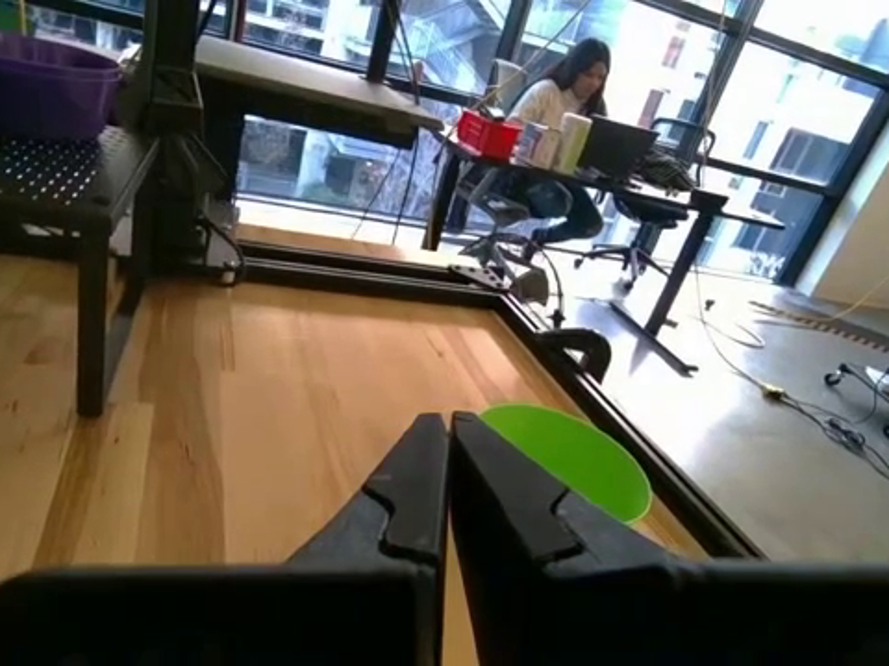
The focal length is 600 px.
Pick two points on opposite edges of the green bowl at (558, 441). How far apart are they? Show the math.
Physical size ≈ 11.2 cm
Edge pixels: (504, 405), (650, 503)
Size in the image = √((650 - 504)² + (503 - 405)²) = 176 px
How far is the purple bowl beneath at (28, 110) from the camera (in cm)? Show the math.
Physical size ≈ 4.1 cm
Edge pixels: (25, 136), (34, 73)
Size in the image = √((34 - 25)² + (136 - 73)²) = 64 px
Depth = focal length · physical size / size in the image = 600 · 4.1 / 64 = 38.4 cm
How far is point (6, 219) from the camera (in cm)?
30.7
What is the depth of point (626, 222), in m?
3.78
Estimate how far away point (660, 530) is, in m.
0.42
